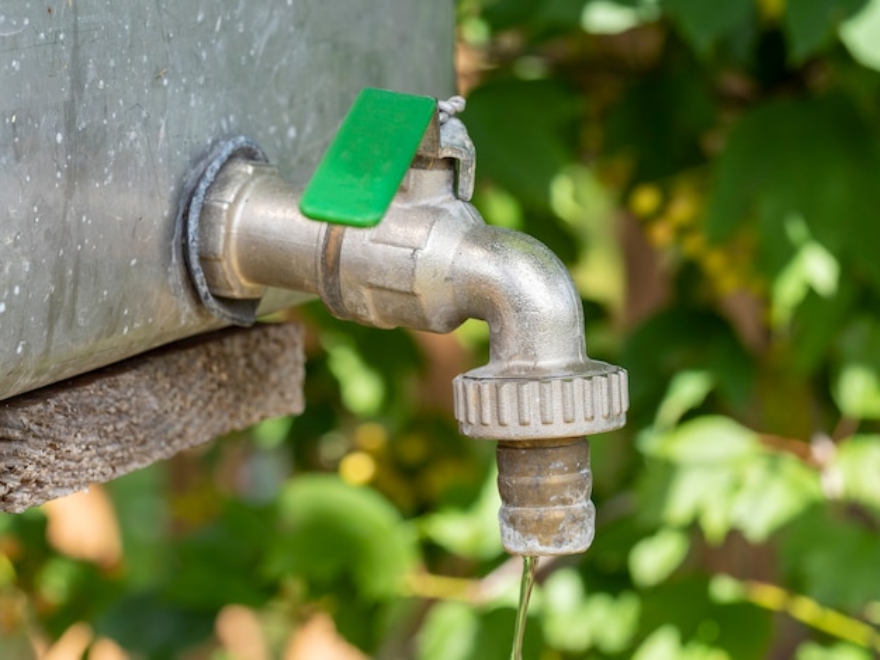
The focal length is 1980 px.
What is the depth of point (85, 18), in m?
0.339
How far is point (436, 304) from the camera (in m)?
0.366
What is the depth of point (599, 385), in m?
0.354
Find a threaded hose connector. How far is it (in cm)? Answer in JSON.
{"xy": [543, 448], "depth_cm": 36.1}
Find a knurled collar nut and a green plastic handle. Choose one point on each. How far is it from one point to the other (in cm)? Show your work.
Knurled collar nut: pixel (541, 405), depth ≈ 35.2 cm
Green plastic handle: pixel (367, 157), depth ≈ 35.5 cm
Difference in the image plane ≈ 5.4 cm
Depth difference = 35.5 - 35.2 = 0.3 cm
Straight-line distance = sqrt(difference in the image plane^2 + depth difference^2) = sqrt(5.4^2 + 0.3^2) = 5.4 cm
